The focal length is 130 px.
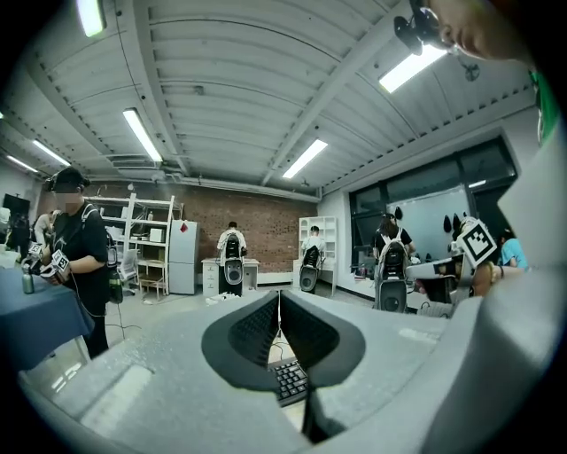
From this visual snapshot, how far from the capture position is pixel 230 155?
8.145 feet

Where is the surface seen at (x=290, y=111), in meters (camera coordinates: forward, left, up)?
(1.488, -0.139, 1.530)

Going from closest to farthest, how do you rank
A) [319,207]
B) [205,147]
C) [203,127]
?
[203,127], [205,147], [319,207]

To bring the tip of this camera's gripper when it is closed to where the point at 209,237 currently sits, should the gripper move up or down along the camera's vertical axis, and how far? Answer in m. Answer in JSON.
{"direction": "down", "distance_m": 0.262}

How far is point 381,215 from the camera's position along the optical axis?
2.60 meters

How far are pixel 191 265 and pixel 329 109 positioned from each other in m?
3.49

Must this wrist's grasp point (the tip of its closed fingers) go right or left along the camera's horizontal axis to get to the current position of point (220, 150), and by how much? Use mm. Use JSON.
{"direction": "left", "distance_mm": 1169}

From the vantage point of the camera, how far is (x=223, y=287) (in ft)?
7.81

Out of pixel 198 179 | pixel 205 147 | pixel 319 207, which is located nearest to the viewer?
pixel 205 147

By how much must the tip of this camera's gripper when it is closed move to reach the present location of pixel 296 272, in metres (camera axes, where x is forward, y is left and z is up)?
(3.085, -0.401, -1.148)

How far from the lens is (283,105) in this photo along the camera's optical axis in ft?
4.60

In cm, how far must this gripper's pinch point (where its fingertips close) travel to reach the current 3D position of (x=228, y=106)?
216.8

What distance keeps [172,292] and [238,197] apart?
2.71 m

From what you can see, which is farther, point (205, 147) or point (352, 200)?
point (352, 200)

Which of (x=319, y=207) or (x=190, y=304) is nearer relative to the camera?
(x=190, y=304)

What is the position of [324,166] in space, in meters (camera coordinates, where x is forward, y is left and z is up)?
(2.797, -1.012, 1.314)

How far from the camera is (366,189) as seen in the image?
301.4cm

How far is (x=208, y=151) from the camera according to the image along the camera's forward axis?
228.1 centimetres

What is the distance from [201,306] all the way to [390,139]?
4.36m

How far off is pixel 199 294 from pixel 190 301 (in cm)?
37.9

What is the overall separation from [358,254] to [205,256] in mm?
3859

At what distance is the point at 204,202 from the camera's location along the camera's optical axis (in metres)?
3.09

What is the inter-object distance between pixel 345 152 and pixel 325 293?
122.96 inches

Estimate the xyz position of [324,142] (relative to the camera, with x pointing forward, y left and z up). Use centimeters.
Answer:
(161.4, -61.4, 112.5)

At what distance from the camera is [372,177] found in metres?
2.52

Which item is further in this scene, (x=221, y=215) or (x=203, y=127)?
(x=221, y=215)

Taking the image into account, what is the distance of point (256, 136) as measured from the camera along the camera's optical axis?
1998 millimetres
